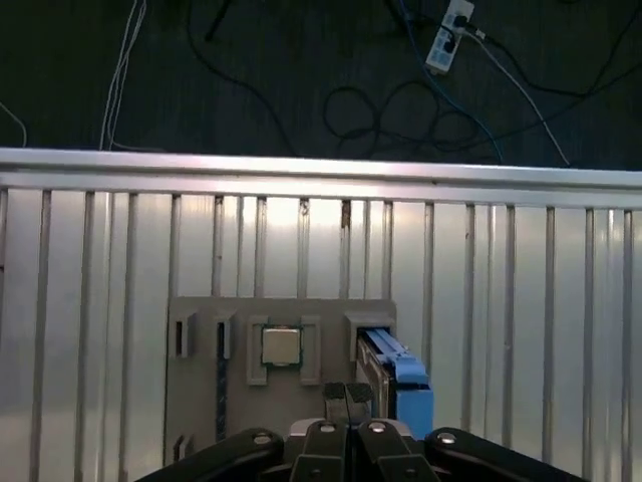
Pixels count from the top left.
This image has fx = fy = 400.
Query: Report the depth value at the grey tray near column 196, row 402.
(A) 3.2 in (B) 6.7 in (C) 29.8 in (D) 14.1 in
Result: D
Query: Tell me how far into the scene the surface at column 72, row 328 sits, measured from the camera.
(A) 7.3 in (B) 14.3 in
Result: B
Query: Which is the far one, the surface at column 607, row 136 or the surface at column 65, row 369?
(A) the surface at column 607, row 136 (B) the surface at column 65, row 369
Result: A
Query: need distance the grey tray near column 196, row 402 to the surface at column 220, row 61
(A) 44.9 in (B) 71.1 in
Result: A
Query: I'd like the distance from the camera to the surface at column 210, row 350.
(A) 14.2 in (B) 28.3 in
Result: A
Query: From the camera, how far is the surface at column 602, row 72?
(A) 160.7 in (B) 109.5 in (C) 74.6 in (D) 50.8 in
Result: D
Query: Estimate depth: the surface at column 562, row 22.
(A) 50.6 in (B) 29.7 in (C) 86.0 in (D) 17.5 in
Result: A
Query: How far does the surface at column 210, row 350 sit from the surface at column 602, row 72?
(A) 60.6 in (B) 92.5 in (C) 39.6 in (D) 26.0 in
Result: A
